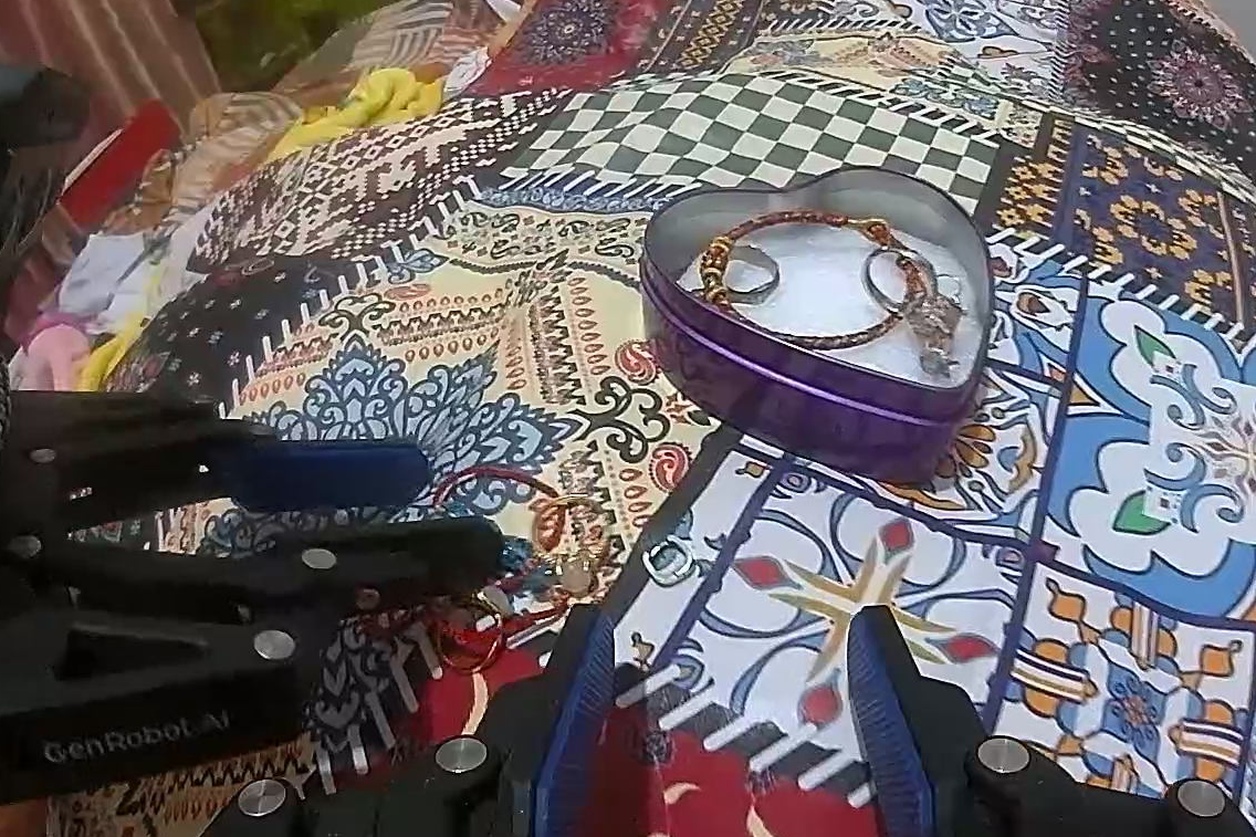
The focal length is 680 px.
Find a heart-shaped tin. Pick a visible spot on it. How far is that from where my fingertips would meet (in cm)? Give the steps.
Where the fingertips would meet: pixel (727, 645), depth ≈ 12.9 cm
Heart-shaped tin: pixel (823, 391), depth ≈ 15.8 cm
Ahead = object depth − fingertip depth = 15.8 − 12.9 = 2.9 cm
Right of the fingertips ≈ 2.3 cm
Down from the fingertips ≈ -5.2 cm
Distance = √(ahead² + right² + down²) = √(2.9² + 2.3² + (-5.2)²) = 6.4 cm
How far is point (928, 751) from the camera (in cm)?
7.9
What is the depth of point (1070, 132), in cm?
27.3
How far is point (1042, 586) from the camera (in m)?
0.146
